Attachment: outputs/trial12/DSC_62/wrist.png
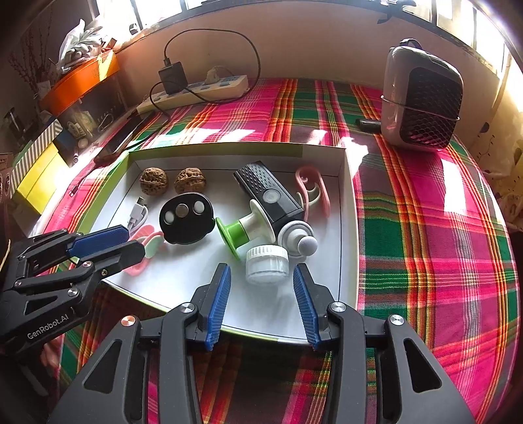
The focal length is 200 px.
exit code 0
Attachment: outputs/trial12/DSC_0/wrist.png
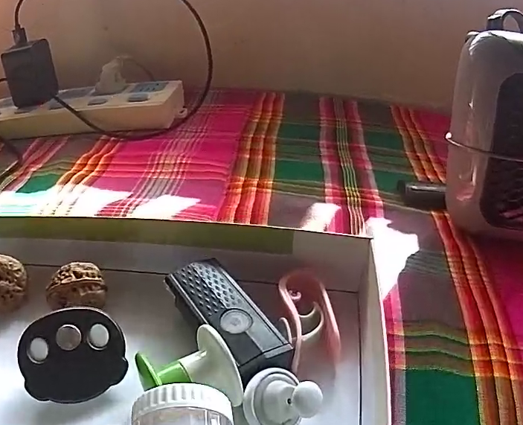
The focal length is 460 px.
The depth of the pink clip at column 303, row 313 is 199 millimeters.
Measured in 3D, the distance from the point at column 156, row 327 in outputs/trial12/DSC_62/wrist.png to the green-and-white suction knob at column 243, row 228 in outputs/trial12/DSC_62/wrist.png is 82 millimeters.
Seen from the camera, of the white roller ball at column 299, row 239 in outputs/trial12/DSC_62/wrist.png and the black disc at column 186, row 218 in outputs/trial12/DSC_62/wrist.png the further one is the black disc.
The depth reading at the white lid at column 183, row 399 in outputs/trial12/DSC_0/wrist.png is 101 millimeters.
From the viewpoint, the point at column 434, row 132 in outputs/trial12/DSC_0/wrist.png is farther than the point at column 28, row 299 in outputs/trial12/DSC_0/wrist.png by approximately 218 millimeters.
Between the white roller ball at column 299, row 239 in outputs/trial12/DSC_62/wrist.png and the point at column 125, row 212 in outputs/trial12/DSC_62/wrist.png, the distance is 189 millimeters.
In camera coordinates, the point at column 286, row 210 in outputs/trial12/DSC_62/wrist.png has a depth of 138 millimeters.
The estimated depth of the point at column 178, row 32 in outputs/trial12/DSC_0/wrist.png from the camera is 481 millimeters.
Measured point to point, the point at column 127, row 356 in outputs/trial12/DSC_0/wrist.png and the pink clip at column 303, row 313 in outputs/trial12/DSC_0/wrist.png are 81 millimeters apart.
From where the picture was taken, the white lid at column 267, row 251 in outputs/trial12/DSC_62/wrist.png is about 119 millimeters away.
